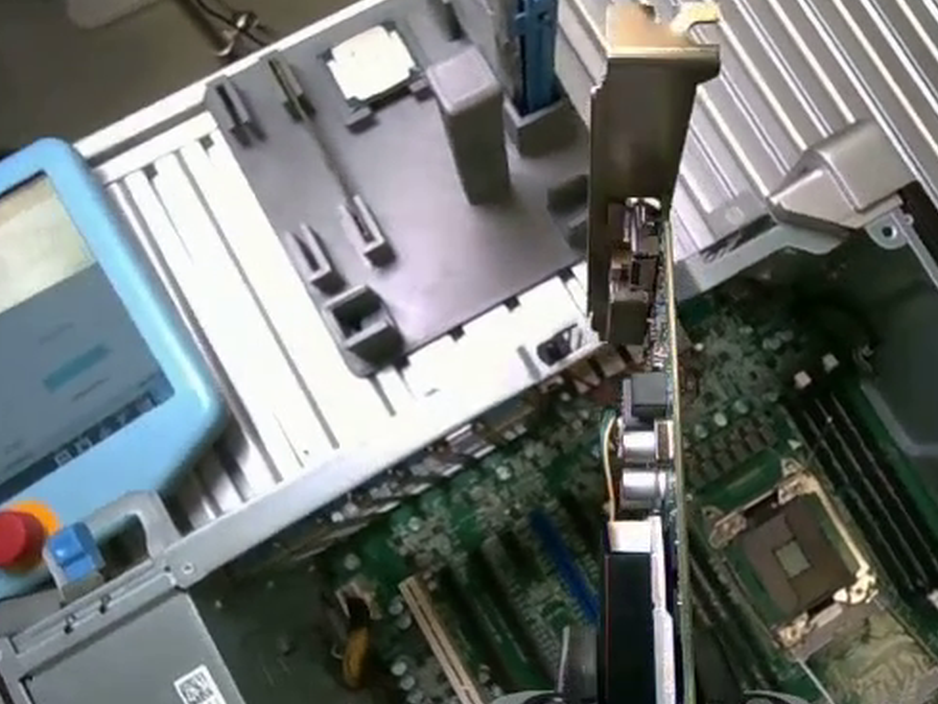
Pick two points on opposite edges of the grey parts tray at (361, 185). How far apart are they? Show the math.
Actual size ≈ 21.6 cm
Edge pixels: (344, 22), (496, 304)
Size in the image = sqrt((496 - 344)^2 + (304 - 22)^2) = 320 px
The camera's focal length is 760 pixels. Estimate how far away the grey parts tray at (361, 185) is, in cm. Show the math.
Depth = focal length * actual size / size in the image = 760 * 21.6 / 320 = 51.3 cm
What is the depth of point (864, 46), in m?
0.514
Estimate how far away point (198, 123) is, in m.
0.493
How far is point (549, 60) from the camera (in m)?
0.416
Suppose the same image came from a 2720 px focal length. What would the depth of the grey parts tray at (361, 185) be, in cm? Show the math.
Depth = focal length * actual size / size in the image = 2720 * 21.6 / 320 = 183.6 cm
